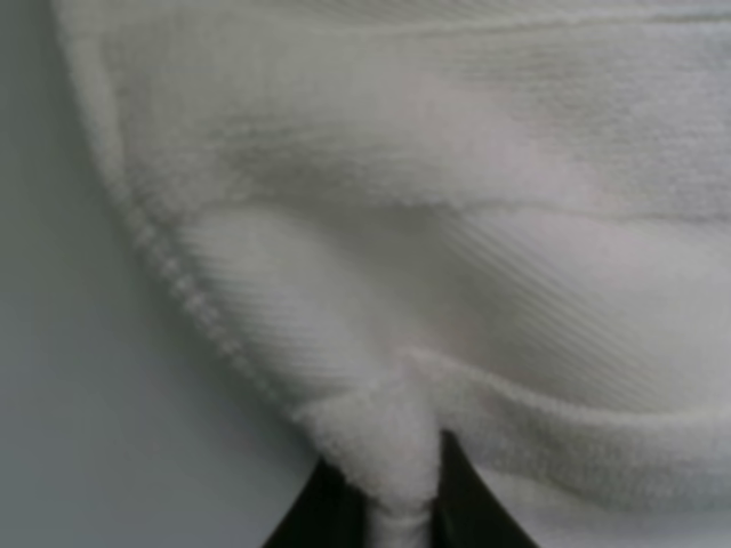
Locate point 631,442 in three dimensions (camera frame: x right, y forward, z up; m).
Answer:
(0.040, 0.105, -0.025)

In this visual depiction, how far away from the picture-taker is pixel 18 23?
95mm

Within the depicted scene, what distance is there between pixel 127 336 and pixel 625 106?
8.0cm

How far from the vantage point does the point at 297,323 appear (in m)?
0.10

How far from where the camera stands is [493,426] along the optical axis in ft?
0.35

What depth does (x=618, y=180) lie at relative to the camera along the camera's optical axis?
9.9 centimetres

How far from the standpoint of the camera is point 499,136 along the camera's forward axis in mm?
96

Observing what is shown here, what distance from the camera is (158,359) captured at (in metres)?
0.11

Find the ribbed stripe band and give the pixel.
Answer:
(514, 309)

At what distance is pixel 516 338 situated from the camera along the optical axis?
0.10m

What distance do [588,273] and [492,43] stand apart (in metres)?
0.04

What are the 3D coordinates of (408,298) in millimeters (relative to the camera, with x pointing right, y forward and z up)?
(7, 103, -3)

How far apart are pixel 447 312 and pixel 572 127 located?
0.03 metres

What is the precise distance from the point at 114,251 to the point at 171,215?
1.2 centimetres

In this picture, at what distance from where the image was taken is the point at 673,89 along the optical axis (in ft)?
0.31
